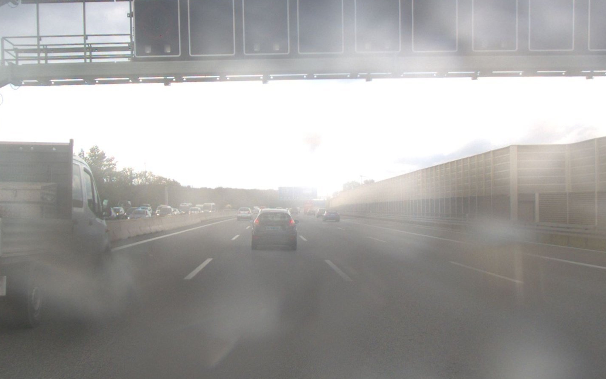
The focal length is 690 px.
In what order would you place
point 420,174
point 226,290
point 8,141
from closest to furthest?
point 8,141, point 226,290, point 420,174

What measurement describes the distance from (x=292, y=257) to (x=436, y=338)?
12614mm

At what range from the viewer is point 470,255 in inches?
923

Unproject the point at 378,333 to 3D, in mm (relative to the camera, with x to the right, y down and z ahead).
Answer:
(931, 1680, 8402)

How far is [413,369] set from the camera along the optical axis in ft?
21.5

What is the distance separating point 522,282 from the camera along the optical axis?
1476 cm

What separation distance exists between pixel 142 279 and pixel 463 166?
46.4 meters

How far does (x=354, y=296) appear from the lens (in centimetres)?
1179

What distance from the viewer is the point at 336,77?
23.9 m

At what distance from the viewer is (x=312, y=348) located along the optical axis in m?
7.47

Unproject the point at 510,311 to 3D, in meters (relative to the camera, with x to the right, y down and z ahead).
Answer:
(3.11, 1.74, 10.36)

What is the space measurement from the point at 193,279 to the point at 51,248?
552 cm

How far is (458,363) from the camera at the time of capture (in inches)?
271

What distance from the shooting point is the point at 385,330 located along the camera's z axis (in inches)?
341

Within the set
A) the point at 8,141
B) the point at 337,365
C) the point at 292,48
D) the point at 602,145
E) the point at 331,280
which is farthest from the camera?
the point at 602,145

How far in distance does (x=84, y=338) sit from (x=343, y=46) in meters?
15.9

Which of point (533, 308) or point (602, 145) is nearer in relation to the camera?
point (533, 308)

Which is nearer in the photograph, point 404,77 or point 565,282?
point 565,282

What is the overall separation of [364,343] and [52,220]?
437 cm

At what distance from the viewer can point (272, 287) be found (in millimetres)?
13006

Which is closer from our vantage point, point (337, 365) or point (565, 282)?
point (337, 365)

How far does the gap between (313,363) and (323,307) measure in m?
3.89

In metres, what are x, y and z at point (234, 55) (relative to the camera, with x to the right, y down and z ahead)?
(-2.21, -4.11, 22.24)
